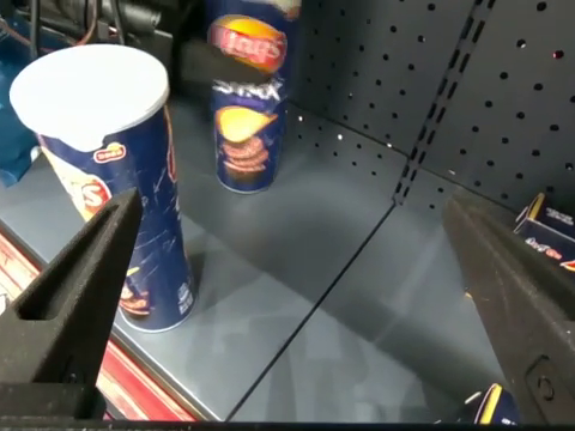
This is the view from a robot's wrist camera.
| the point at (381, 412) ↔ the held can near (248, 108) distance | 271 millimeters |
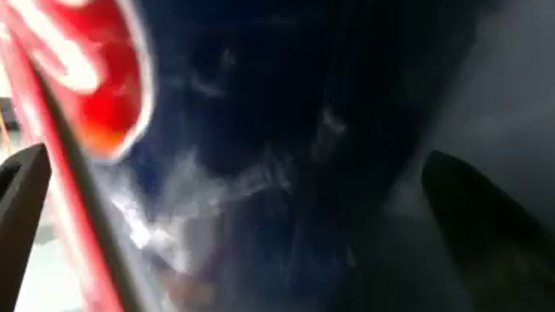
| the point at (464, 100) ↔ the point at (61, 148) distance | 203 millimeters |
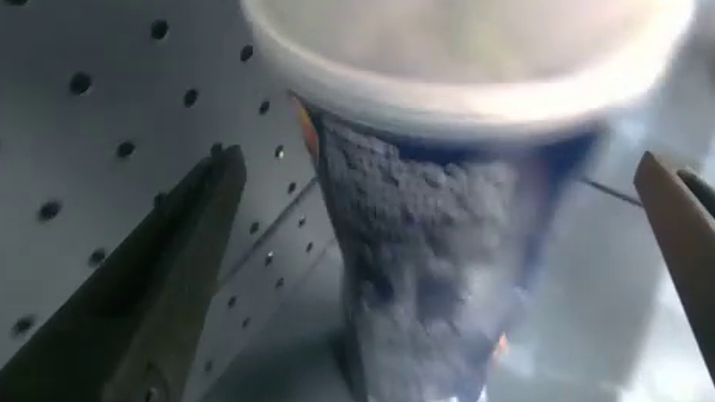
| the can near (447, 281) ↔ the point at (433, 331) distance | 23 millimeters |
